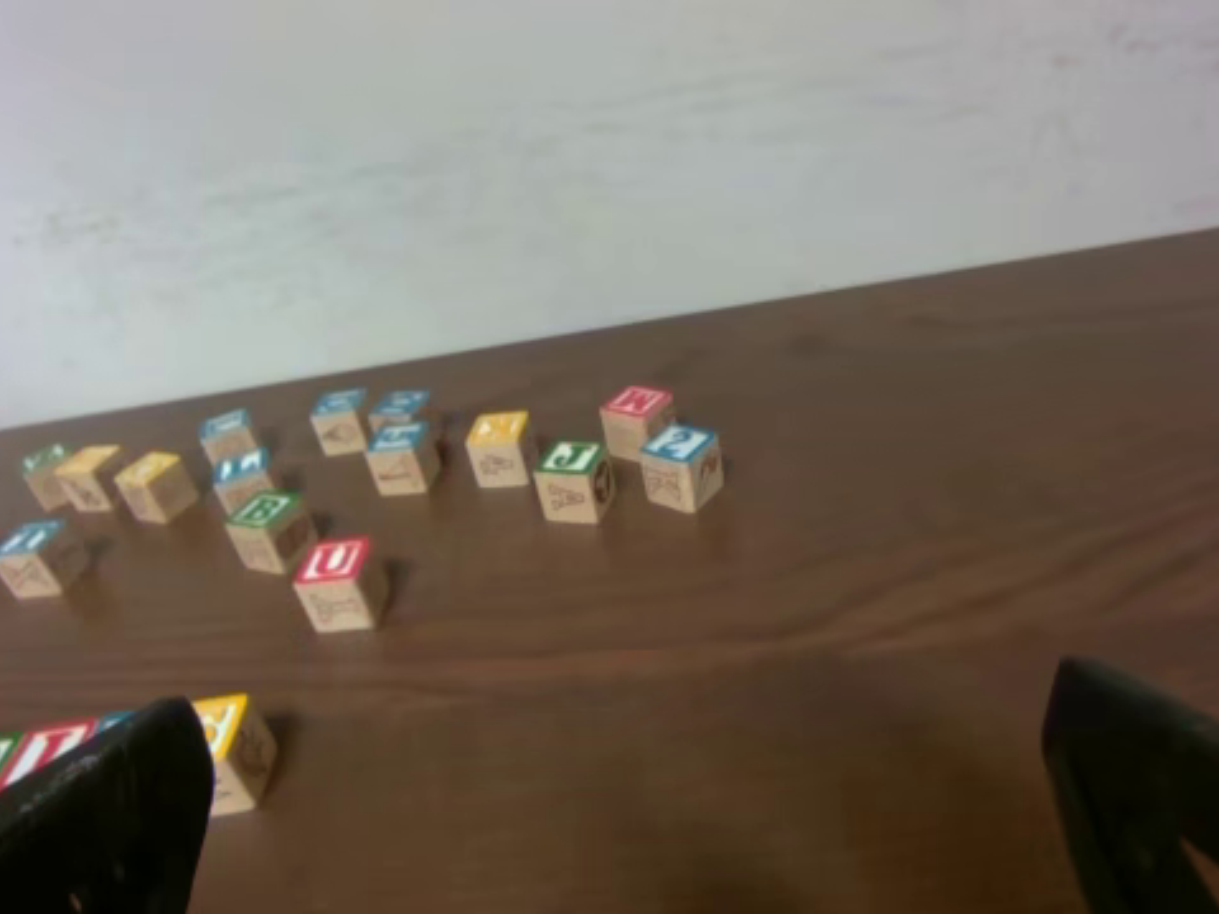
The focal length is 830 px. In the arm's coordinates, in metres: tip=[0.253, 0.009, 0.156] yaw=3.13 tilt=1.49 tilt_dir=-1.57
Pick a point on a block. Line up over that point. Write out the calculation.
Block: at (681, 460)
Spot straight below the gripper: below the picture
Offset right in the picture ≈ 0.015 m
Offset up in the picture ≈ 0.274 m
Picture right, in the arm's axes = (cos(yaw), sin(yaw)) = (cos(3.13), sin(3.13)) = (-1.000, 0.012)
Picture up, in the arm's axes = (-sin(yaw), cos(yaw)) = (-0.012, -1.000)
Move = offset right × picture right + offset up × picture up = 0.015 × (-1.000, 0.012) + 0.274 × (-0.012, -1.000) = (-0.018, -0.274) m
New position = tip + move = (0.253, 0.009) + (-0.018, -0.274) = (0.235, -0.265) m
Distance to move = √((-0.018)² + (-0.274)²) = 0.275 m
Lined up already (within 0.02 m)? 0.275 ≥ 0.02, so no
